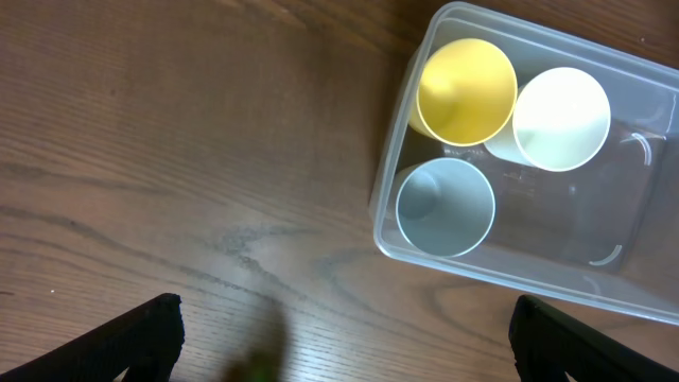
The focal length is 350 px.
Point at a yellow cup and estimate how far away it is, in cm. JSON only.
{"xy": [463, 107], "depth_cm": 32.7}
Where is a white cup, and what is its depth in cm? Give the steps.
Position in the image: (550, 138)
Opposite edges: (529, 165), (590, 75)
Apparent size = √((590 − 529)² + (165 − 75)²) = 109 px
True size ≈ 8.1 cm
Depth = focal length × true size / apparent size = 350 × 8.1 / 109 = 26.0 cm
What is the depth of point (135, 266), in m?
0.329
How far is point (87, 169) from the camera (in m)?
0.316
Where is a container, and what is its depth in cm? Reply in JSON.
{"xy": [578, 245], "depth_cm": 36.6}
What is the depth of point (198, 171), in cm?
32.5
